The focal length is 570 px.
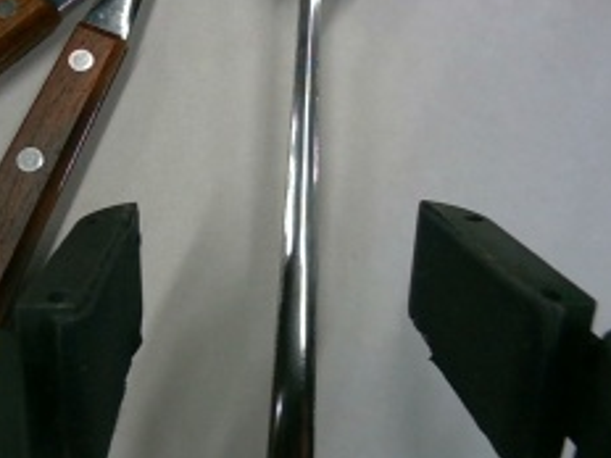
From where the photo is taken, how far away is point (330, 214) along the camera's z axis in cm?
14.0

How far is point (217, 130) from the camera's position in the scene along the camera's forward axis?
0.140 m

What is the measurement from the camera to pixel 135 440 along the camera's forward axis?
0.396 feet

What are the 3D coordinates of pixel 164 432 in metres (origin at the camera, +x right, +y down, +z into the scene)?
(-0.031, 0.044, 0.122)

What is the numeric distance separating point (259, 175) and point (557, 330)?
0.083 m

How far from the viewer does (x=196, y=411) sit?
124mm

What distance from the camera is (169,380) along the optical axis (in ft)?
0.409

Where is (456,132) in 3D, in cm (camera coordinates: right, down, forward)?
(3.8, -2.5, 15.1)

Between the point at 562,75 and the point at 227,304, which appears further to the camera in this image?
the point at 562,75

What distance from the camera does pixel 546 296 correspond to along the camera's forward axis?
0.075 m

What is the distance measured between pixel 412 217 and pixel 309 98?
3.9 cm

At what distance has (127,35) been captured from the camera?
0.136 meters

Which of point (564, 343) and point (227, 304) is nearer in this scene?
point (564, 343)

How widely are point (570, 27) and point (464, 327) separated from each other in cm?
11.4

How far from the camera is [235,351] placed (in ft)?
0.422

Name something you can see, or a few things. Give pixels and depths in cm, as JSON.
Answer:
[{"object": "long spoon", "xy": [296, 256], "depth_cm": 13.5}]

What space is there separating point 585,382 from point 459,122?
91 mm

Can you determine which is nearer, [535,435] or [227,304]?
[535,435]
